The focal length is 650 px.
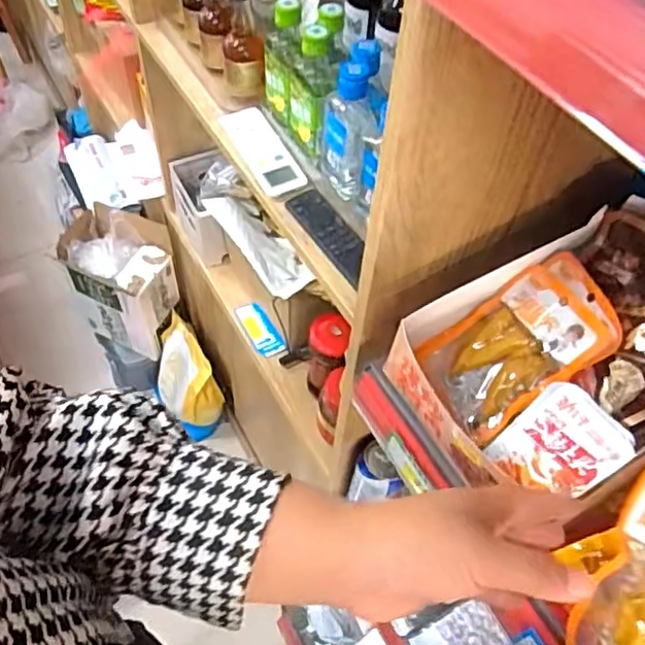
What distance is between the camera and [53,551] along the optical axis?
0.300 meters

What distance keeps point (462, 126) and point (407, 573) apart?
29.2 cm

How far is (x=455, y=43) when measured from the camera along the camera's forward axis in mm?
390

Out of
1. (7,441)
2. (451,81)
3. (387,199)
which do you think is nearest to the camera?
(7,441)

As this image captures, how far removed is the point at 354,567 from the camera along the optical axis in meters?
0.317

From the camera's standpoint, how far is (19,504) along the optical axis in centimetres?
31.3

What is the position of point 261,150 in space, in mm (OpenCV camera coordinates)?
(-70, -186, 704)

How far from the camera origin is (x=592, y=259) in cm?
56.5

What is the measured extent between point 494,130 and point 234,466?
0.298 m

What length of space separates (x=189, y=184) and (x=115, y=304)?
18.10 inches

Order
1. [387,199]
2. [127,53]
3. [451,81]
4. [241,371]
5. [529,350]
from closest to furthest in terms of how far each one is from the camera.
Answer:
1. [451,81]
2. [387,199]
3. [529,350]
4. [127,53]
5. [241,371]

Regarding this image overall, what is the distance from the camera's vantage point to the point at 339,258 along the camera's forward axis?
2.060ft

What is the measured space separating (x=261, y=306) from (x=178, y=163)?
28.3cm

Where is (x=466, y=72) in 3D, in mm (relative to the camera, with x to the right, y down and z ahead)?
(86, -153, 414)

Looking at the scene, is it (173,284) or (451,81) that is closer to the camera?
(451,81)

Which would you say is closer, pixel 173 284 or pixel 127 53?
pixel 127 53

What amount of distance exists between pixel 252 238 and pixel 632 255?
514 mm

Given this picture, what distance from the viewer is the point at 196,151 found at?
42.07 inches

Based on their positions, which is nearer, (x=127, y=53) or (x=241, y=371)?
(x=127, y=53)

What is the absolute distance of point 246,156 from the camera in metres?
0.708

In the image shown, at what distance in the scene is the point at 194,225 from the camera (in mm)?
1082

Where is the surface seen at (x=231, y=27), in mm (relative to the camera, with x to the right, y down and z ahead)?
(-108, -336, 739)

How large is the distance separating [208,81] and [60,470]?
61.0 cm
